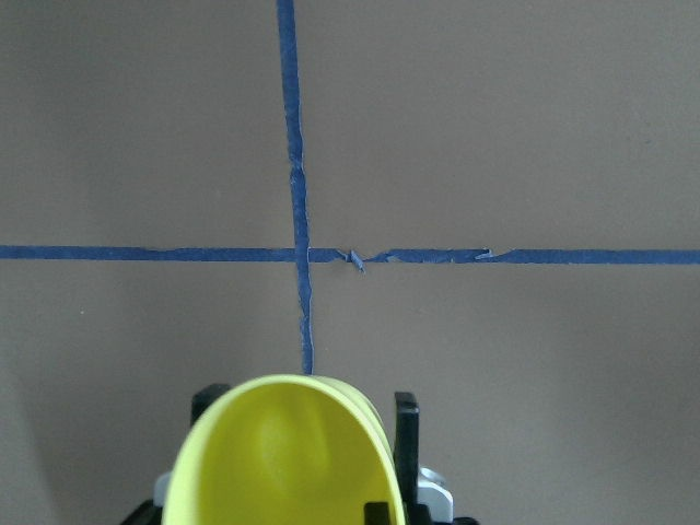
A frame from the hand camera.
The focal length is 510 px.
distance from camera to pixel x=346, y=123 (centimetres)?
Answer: 31.3 centimetres
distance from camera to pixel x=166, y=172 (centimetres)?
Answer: 33.1 centimetres
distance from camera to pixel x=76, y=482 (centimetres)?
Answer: 42.7 centimetres
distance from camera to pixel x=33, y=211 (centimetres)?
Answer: 34.8 centimetres
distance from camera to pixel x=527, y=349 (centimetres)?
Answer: 35.7 centimetres
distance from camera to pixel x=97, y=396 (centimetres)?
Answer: 39.6 centimetres
